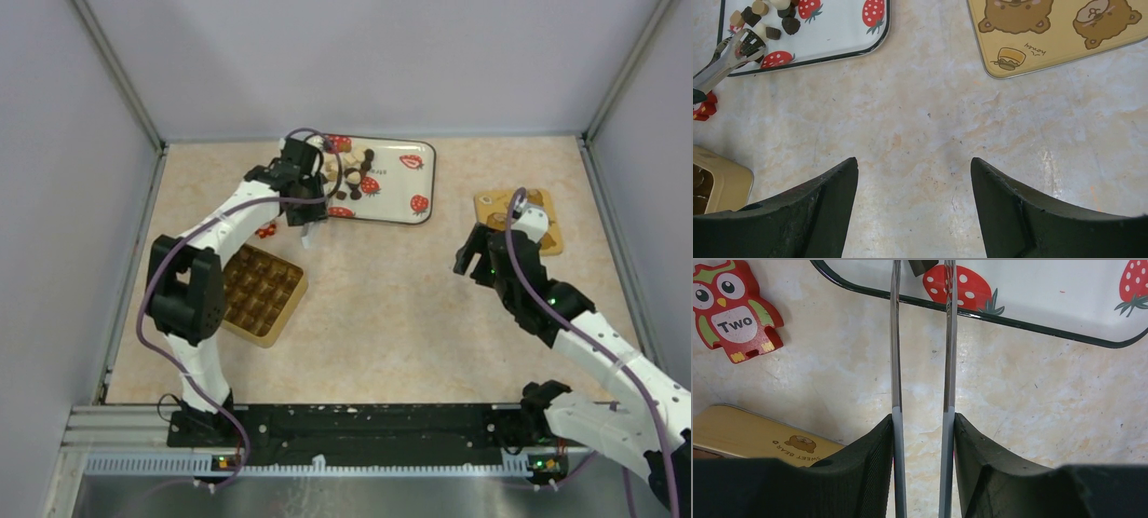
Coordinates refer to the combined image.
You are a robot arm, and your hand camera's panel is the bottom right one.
How far is the brown grid insert at (751,434) beyond where the jaws currently end, along the gripper axis? [centimeters]
1.3 cm
Is the gripper more to the left than the brown grid insert at (751,434) is?
A: No
B: Yes
A
